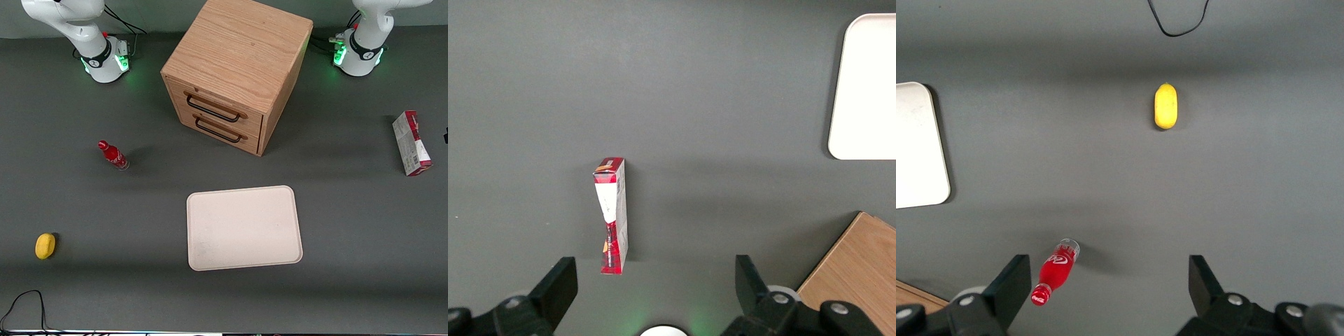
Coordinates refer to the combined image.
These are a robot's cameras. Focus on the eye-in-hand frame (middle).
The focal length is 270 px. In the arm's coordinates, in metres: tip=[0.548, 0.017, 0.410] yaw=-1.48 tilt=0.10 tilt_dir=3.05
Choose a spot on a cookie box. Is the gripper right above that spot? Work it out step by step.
Cookie box: at (612, 213)
Spot straight below the gripper: (670, 145)
Gap right in the image ≈ -0.102 m
Gap up in the image ≈ -0.104 m
Image right, in the arm's axes = (cos(yaw), sin(yaw)) = (cos(-1.48), sin(-1.48)) = (0.091, -0.996)
Image up, in the arm's axes = (-sin(yaw), cos(yaw)) = (0.996, 0.091)
Move = gap right * image right + gap up * image up = -0.102 * (0.091, -0.996) + (-0.104) * (0.996, 0.091) = (-0.113, 0.092) m
New position = tip + move = (0.548, 0.017) + (-0.113, 0.092) = (0.435, 0.109) m
Distance to move = sqrt((-0.113)^2 + 0.092^2) = 0.146 m
Lined up (within 0.02 m)? 0.146 >= 0.02, so no
